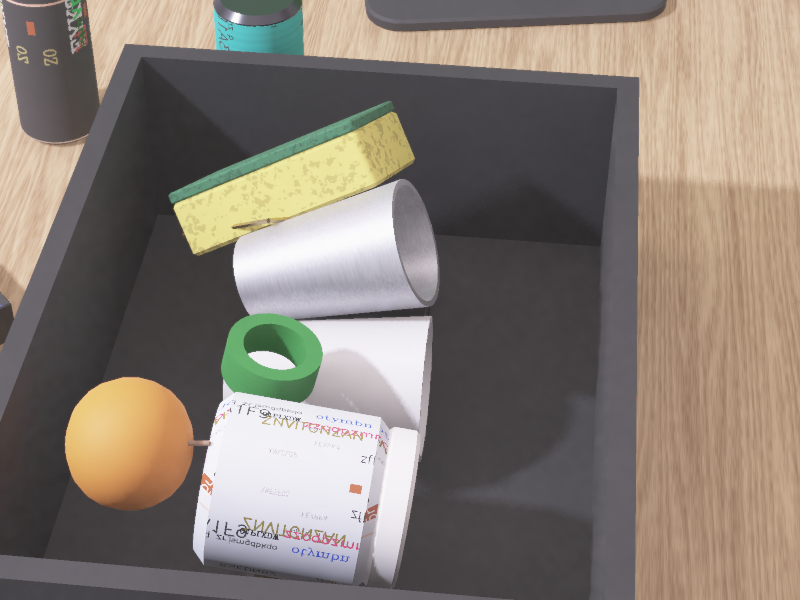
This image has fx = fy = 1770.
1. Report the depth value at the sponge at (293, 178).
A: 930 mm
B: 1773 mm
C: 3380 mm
A
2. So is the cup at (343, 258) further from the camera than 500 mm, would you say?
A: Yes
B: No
A
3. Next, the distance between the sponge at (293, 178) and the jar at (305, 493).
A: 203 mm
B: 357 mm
A
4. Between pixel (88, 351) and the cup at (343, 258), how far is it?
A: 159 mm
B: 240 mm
A
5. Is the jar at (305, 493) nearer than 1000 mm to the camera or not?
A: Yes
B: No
A
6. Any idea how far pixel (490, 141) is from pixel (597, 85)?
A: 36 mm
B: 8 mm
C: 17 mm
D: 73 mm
D
